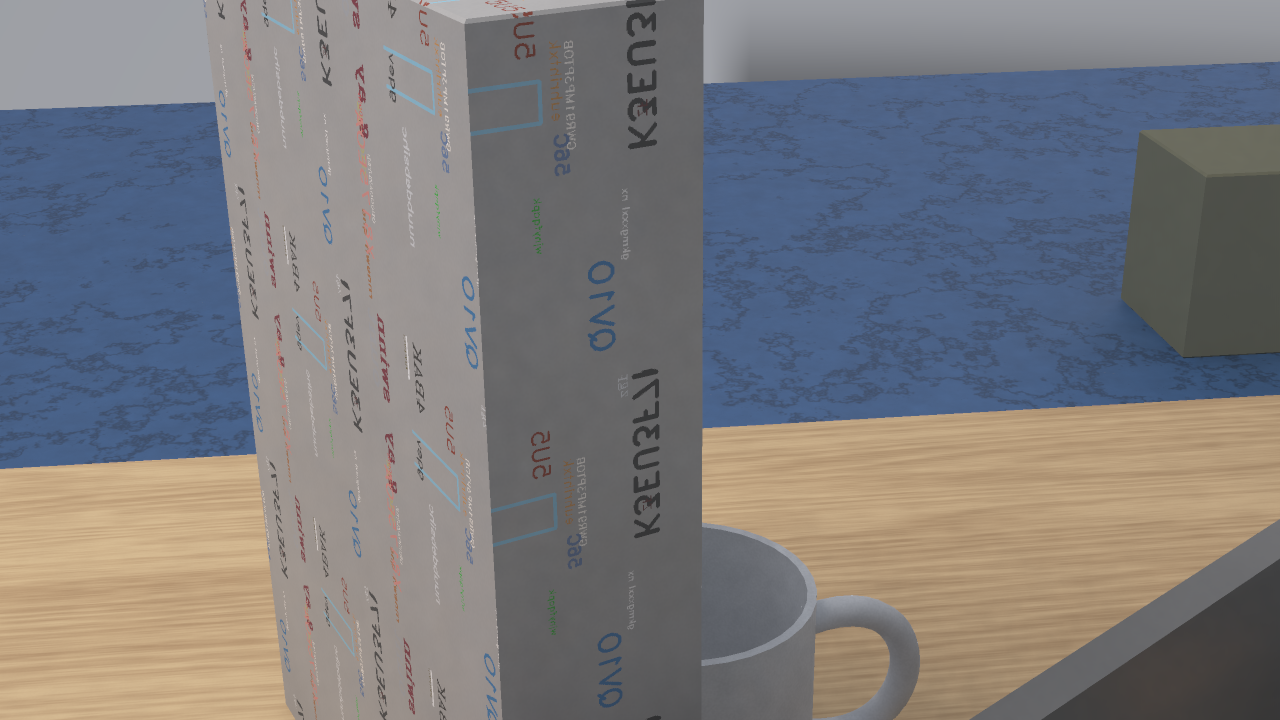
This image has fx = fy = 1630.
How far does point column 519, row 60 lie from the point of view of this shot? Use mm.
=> 325
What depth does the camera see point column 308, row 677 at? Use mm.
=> 551
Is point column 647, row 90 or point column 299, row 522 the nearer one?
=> point column 647, row 90
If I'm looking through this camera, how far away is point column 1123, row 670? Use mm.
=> 396
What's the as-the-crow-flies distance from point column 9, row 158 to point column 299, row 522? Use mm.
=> 3922
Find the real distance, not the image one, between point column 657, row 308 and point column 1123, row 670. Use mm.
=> 147
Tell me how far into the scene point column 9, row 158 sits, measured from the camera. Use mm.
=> 4106
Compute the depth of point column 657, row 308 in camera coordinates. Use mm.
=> 362
